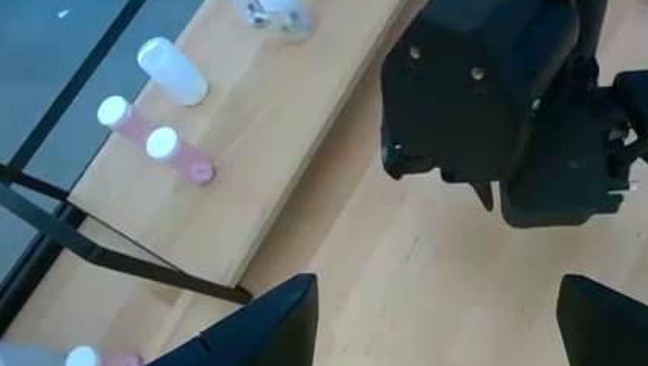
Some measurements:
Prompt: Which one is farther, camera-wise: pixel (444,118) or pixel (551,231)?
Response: pixel (551,231)

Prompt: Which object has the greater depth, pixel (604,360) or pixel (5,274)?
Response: pixel (5,274)

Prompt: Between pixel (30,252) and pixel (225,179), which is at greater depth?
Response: pixel (30,252)

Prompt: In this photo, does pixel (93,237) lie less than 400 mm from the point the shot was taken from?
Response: nope

